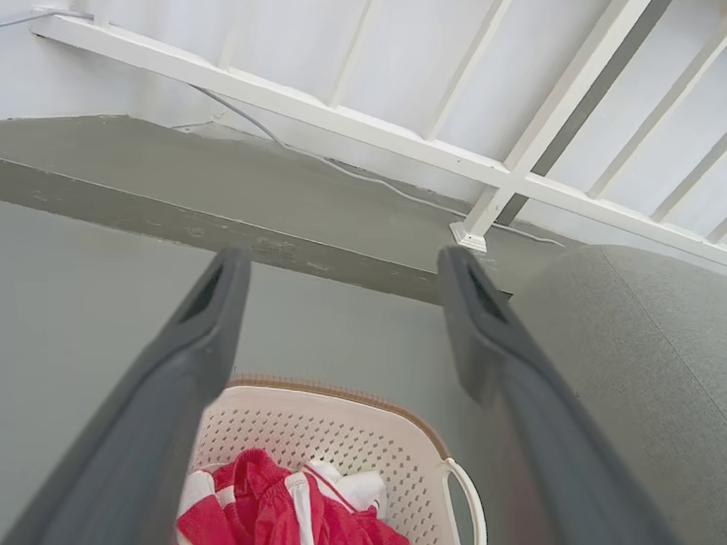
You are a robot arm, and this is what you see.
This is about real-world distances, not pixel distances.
What's the length of the vector from point <455, 412> to point <27, 27>? Answer: 87.2 cm
How far from the camera would you say point <27, 27> is? Answer: 62.7 cm
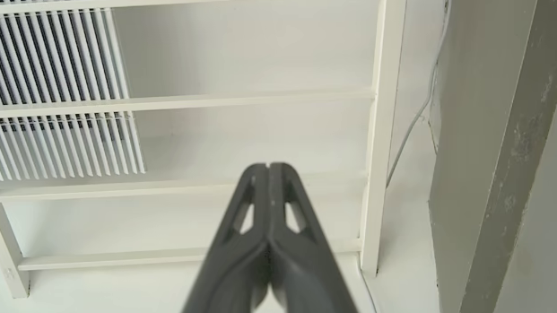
What's the length of the vector from point <6, 269> to point <447, 271>? Answer: 100.8 cm
How far from the camera would you say point <100, 101> is? Answer: 82.9 cm
